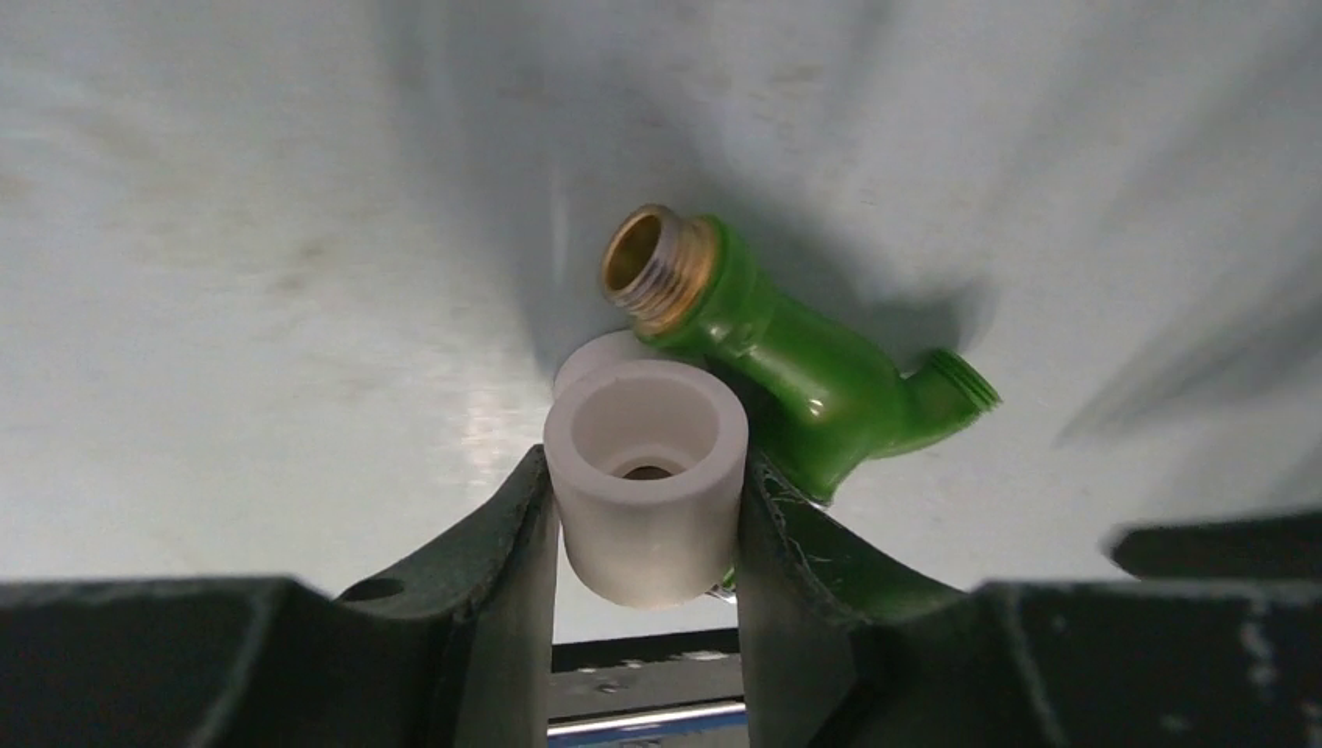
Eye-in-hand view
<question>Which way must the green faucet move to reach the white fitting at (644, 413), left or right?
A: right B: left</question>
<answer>B</answer>
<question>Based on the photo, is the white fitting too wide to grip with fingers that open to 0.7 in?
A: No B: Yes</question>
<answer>B</answer>
